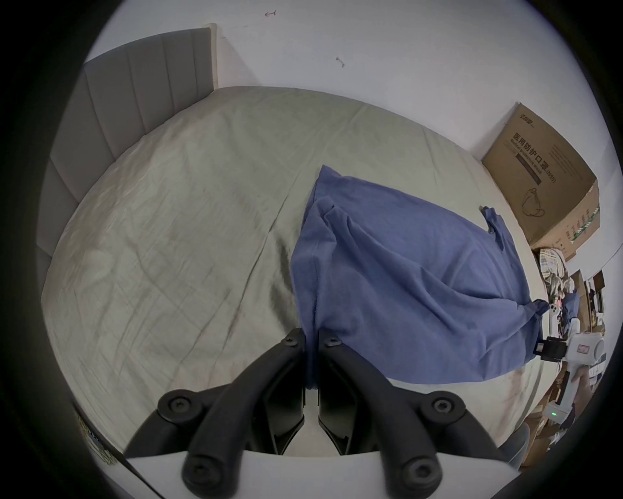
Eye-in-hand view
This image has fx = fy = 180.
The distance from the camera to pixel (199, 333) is 5.9 inches.
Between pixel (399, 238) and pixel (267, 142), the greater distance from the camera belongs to pixel (267, 142).
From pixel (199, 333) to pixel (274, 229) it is 5.8 inches.
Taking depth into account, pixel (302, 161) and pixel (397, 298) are 10.5 inches apart.
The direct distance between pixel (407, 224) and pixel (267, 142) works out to 11.9 inches.
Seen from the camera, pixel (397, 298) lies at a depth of 7.6 inches.
